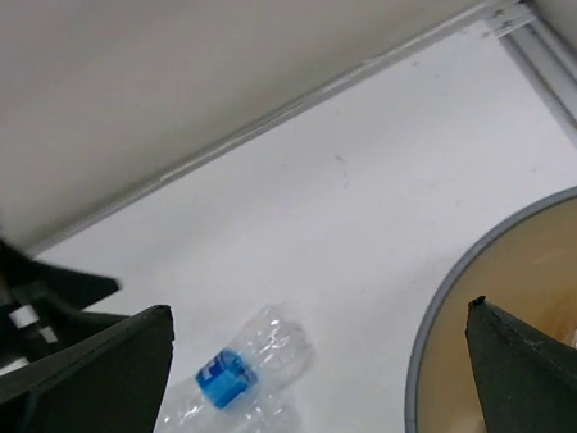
[INFO] d(the surface at (549, 300), the surface at (527, 428)): 0.269 metres.
[INFO] d(the surface at (276, 364), the surface at (299, 233)): 0.172 metres.
[INFO] d(the surface at (207, 319), the surface at (480, 217)): 0.368 metres.
[INFO] range to the surface at (207, 319): 0.670 metres.
[INFO] which farther the surface at (299, 233) or the surface at (549, 300): The surface at (299, 233).
